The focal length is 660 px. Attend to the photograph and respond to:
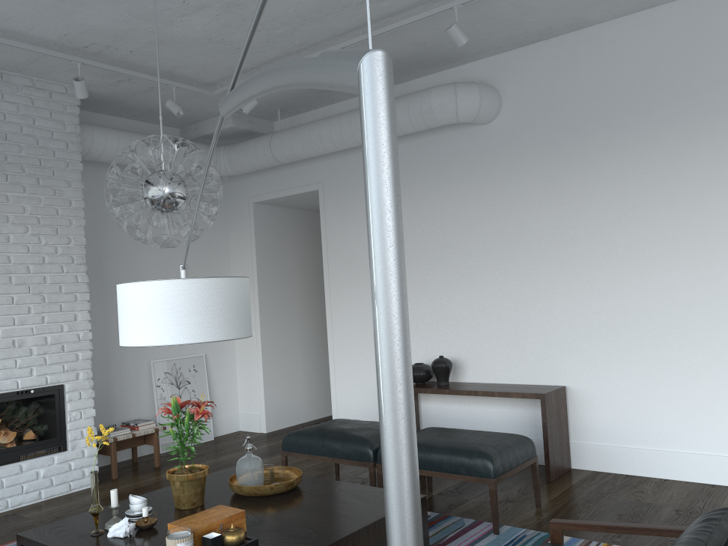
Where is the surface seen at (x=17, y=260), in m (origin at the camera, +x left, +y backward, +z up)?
(2.57, -4.93, 0.09)

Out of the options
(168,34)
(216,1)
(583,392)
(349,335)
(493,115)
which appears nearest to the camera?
(216,1)

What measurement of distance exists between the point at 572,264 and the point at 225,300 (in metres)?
3.46

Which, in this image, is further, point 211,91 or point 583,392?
point 211,91

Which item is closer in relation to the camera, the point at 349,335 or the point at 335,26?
the point at 335,26

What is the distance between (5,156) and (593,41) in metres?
4.39

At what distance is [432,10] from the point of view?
4.24 m

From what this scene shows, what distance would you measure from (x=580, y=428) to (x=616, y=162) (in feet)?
6.40

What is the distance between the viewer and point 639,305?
15.2ft

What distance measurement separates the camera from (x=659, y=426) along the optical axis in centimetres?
455

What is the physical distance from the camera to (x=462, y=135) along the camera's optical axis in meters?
5.49

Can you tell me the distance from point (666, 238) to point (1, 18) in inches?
178

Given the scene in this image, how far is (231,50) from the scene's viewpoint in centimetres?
486

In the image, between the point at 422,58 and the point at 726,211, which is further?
the point at 422,58

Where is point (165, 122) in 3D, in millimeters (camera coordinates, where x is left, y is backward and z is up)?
(1970, -6623, 1497)

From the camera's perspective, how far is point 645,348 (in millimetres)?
4604

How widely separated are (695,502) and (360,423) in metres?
2.17

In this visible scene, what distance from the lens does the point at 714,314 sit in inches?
171

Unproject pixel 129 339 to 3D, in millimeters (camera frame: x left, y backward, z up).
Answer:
(731, -2070, -208)

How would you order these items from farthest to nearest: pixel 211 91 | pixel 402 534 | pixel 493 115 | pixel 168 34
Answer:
pixel 211 91 → pixel 493 115 → pixel 168 34 → pixel 402 534

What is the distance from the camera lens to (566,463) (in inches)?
190

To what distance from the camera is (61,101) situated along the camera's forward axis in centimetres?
530

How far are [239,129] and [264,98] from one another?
60cm
